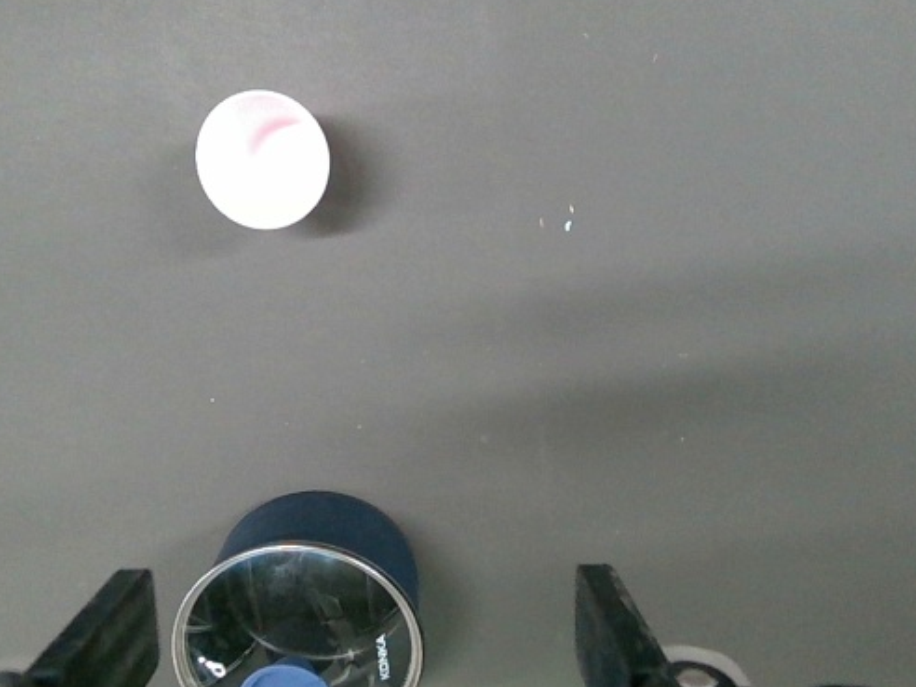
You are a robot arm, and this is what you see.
In this photo, is the gripper on the right or the left side of the pink cup? right
Picture-wise, is the blue pot at 321,537 up or down from the pink cup? down
Would 200 mm of travel straight ahead put the fingertips further forward than the blue pot at 321,537? (yes/no) No
right or left: the blue pot at 321,537 position relative to gripper in the photo? left
Would the gripper's fingertips be past the pink cup after a 600 mm push forward? (yes/no) Yes
